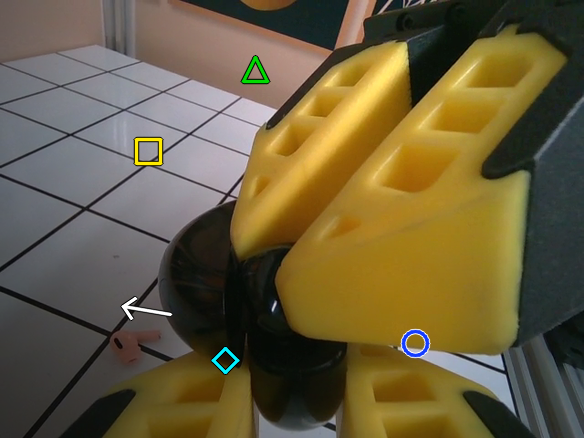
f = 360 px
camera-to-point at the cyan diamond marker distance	6.6 cm
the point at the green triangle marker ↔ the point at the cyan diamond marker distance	68.7 cm
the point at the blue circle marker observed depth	6.1 cm
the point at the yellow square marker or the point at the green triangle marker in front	The point at the yellow square marker
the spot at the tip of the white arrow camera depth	26.4 cm
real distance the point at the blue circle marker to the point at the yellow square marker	43.2 cm
